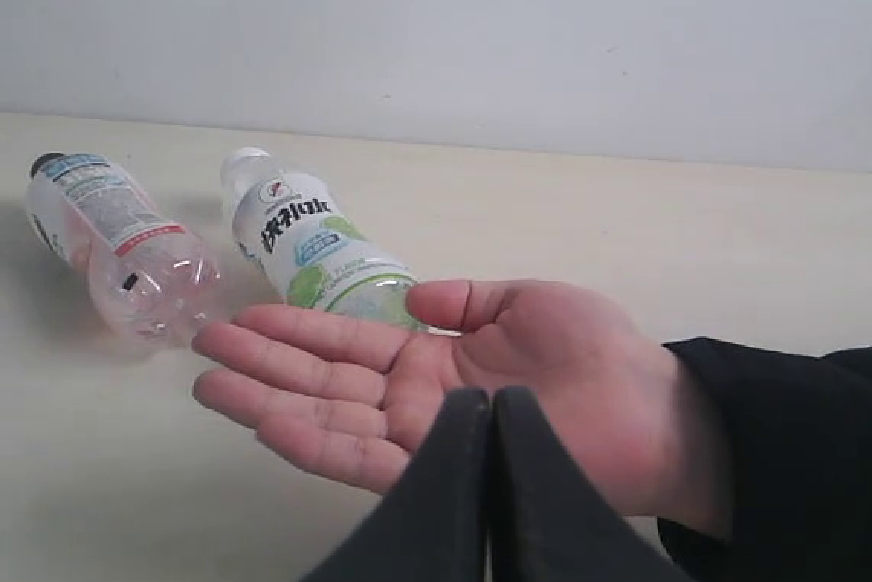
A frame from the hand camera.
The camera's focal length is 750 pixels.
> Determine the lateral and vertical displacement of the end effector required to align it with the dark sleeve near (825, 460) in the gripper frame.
Right 10.0 centimetres, then down 6.8 centimetres
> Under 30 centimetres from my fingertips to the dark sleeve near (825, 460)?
Yes
